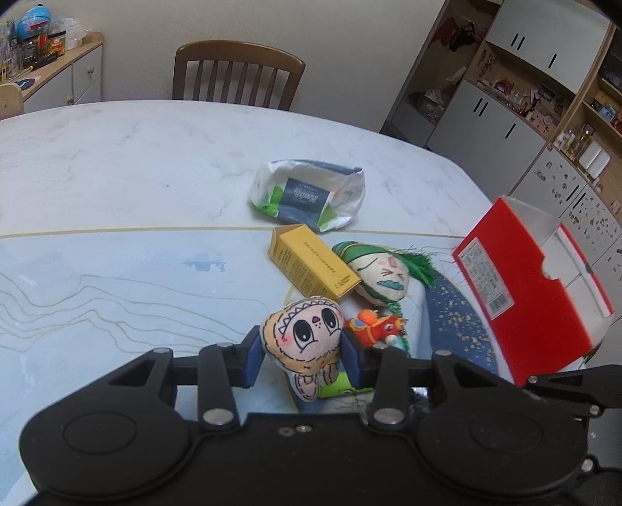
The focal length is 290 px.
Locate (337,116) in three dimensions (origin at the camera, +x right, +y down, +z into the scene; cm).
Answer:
(14.6, -68.5, 120.5)

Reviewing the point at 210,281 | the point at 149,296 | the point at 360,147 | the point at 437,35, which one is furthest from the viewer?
the point at 437,35

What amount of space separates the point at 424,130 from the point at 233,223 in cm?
279.9

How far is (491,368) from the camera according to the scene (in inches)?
10.04

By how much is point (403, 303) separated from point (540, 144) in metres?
2.114

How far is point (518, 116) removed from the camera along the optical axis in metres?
1.516

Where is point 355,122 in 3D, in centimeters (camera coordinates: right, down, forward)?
(23.9, -68.3, 125.2)

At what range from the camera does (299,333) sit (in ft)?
0.455

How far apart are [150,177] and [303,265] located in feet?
0.652

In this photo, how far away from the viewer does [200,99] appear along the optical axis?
2.857ft

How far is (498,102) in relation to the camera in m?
1.637

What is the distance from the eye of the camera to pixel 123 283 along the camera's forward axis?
0.636 ft

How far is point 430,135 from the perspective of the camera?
2.375 m

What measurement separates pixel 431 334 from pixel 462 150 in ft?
7.899

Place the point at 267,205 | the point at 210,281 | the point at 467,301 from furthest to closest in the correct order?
the point at 467,301 > the point at 267,205 > the point at 210,281

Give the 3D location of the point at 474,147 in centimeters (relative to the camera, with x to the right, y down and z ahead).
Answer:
(138.6, -96.8, 193.7)

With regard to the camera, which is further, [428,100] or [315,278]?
[428,100]

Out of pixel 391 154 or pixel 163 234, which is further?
pixel 391 154

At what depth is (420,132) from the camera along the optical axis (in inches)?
98.12

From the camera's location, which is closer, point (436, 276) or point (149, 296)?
point (149, 296)

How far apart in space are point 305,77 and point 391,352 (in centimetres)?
120.9

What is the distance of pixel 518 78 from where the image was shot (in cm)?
160.3

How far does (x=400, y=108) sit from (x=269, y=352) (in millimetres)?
3252
